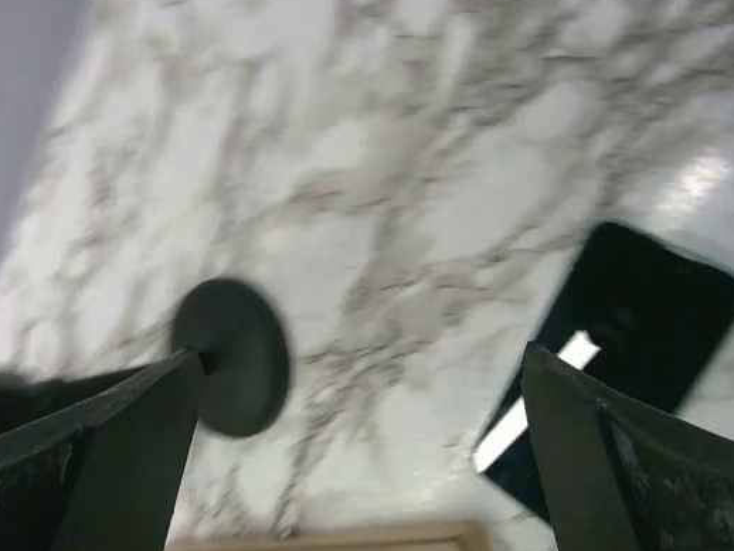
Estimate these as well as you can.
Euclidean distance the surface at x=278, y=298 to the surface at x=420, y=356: 11.0 cm
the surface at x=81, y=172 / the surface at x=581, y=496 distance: 50.5 cm
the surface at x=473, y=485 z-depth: 29.8 cm
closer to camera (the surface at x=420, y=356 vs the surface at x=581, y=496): the surface at x=581, y=496
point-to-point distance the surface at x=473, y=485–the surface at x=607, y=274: 13.4 cm
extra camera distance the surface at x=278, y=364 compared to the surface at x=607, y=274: 11.0 cm
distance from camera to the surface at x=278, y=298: 37.0 cm
